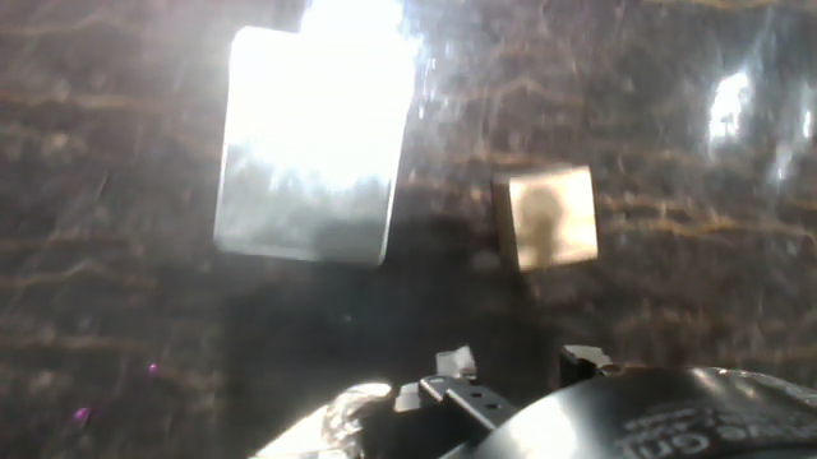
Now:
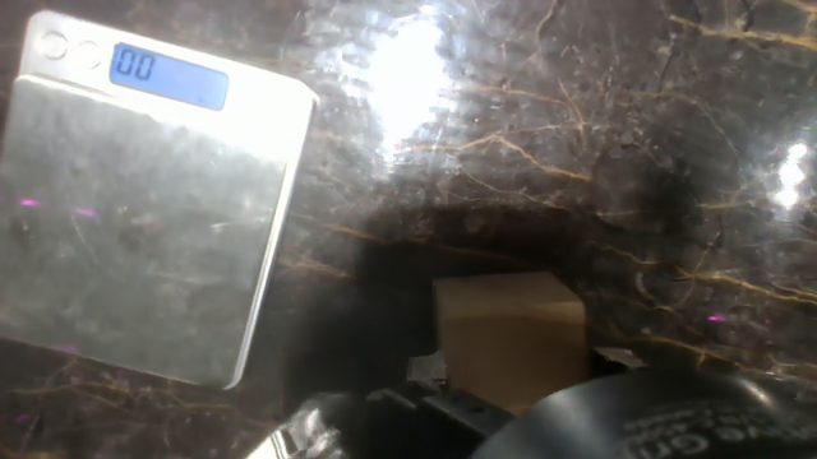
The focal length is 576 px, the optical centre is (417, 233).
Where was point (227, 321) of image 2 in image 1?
[372, 221]
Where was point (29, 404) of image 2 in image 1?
[245, 295]
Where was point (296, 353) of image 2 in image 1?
[413, 239]
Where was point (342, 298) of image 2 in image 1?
[438, 200]
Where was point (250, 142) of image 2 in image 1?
[374, 106]
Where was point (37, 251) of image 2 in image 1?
[252, 190]
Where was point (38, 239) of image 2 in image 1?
[252, 182]
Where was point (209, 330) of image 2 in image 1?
[362, 228]
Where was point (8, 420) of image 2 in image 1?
[231, 308]
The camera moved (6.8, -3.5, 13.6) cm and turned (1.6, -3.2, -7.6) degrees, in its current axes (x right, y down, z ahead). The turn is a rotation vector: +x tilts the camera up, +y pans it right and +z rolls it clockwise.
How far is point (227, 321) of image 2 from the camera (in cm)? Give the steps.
Same point in image 1: (372, 221)
Lens distortion: small
With the camera's turn undone = (372, 221) rotated by (-1.6, 3.2, 7.6) degrees = (405, 233)
Shift in x = 405 − 227 = 178 px
Pixels from centre = 405 − 417 = -12 px
Depth = (focal length × move right − pixels from centre × move ahead) / shift = (576 × 6.8 − (-12) × 13.6) / 178 = (3916.8 − (-163.2)) / 178 = 4080 / 178 = 22.9 cm
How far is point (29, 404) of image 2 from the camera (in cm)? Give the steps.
Same point in image 1: (245, 295)
Lens distortion: small
With the camera's turn undone = (245, 295) rotated by (-1.6, 3.2, 7.6) degrees = (271, 289)
Shift in x = 271 − 29 = 242 px
Pixels from centre = 271 − 417 = -146 px
Depth = (focal length × move right − pixels from centre × move ahead) / shift = (576 × 6.8 − (-146) × 13.6) / 242 = (3916.8 − (-1985.6)) / 242 = 5902.4 / 242 = 24.4 cm
